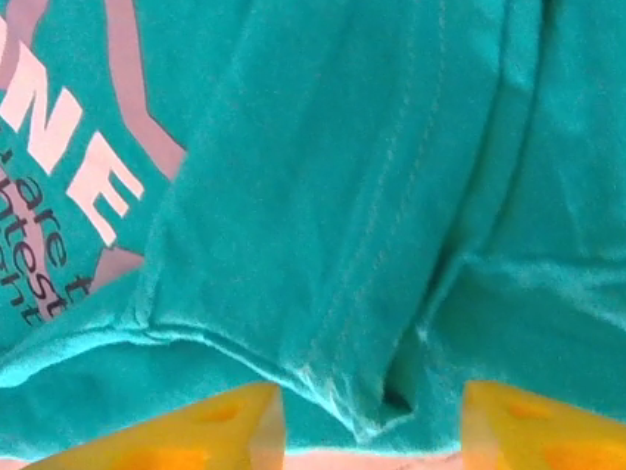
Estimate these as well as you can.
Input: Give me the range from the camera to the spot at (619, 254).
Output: 9.4cm
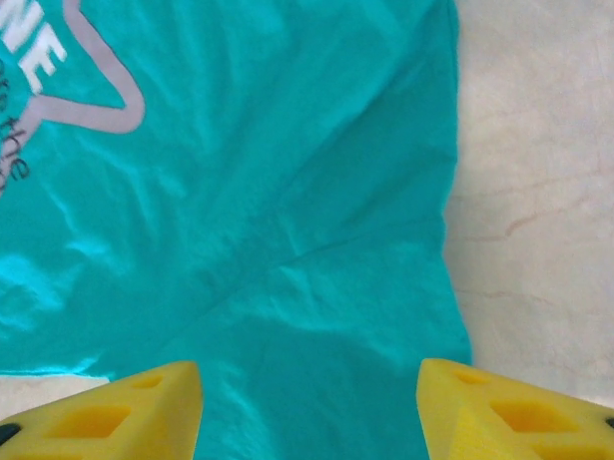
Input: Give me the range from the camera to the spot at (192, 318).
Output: 18.4cm
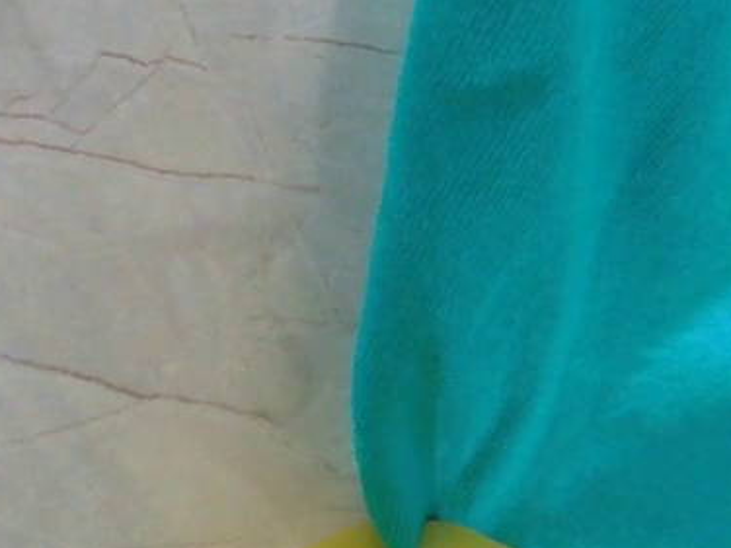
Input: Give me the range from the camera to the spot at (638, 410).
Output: 9.8cm
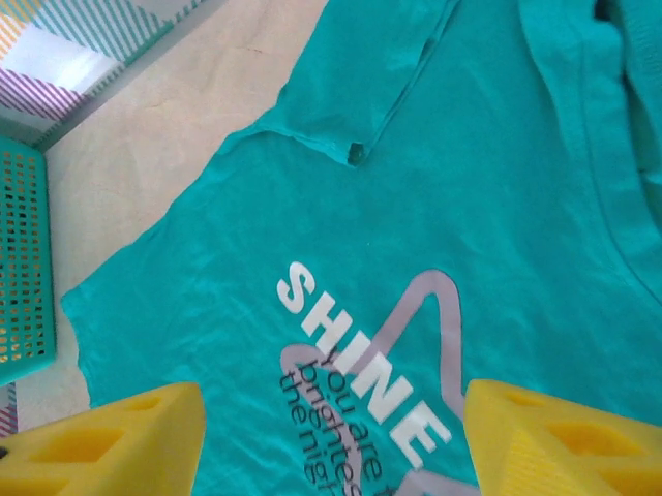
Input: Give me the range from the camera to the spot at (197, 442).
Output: 9.0cm
